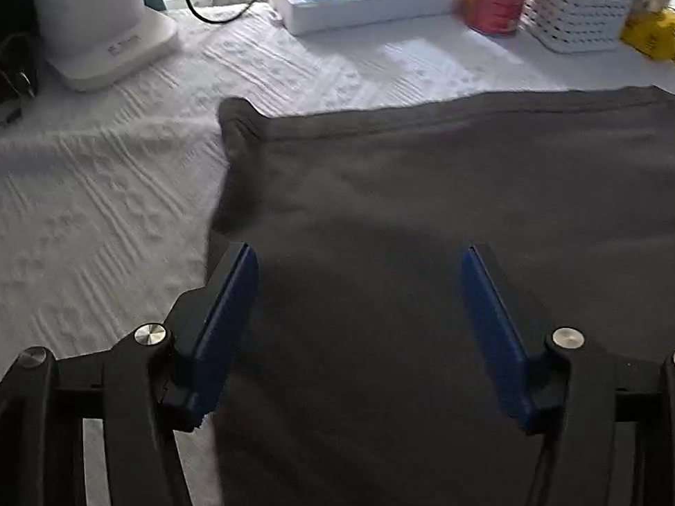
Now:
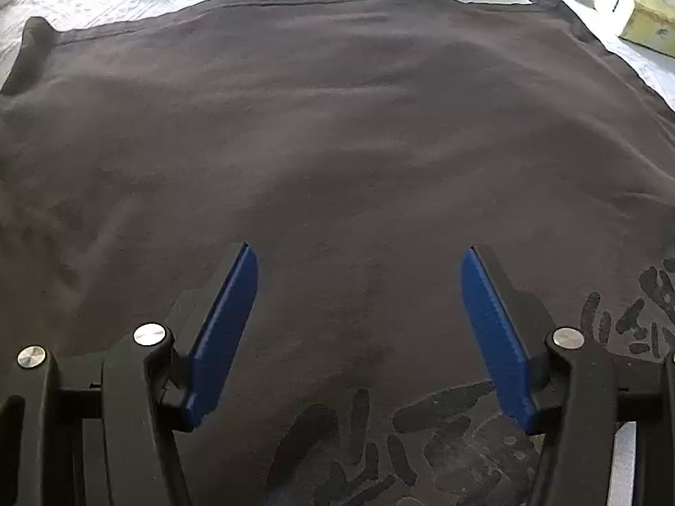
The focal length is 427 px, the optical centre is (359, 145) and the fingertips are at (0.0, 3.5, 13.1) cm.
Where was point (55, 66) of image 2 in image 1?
[279, 184]
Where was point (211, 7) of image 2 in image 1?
[475, 110]
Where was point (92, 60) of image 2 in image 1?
[336, 182]
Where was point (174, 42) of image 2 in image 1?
[442, 161]
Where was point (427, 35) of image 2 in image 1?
out of view
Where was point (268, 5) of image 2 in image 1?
[538, 113]
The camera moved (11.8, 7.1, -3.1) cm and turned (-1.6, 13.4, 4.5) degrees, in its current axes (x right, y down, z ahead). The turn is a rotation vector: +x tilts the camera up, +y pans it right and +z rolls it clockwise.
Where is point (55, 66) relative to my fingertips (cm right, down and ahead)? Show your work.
Same point in image 1: (279, 184)
Lens distortion: too large to triangulate
Depth: about 22.6 cm
Right of the camera: about -20.2 cm
Down from the camera: about -5.2 cm
From the fingertips = (right, down, depth) - fingertips = (-20.2, -5.2, 22.6) - (0.0, 3.5, 13.1) = (-20.2, -8.7, 9.5) cm
Between the fingers? no
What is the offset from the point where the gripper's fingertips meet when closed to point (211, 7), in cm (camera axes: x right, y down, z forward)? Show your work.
Same point in image 1: (475, 110)
Lens distortion: too large to triangulate
Depth: about 29.1 cm
Right of the camera: about -11.0 cm
Down from the camera: about -10.2 cm
From the fingertips = (right, down, depth) - fingertips = (-11.0, -10.2, 29.1) - (0.0, 3.5, 13.1) = (-11.0, -13.7, 16.0) cm
Between the fingers? no
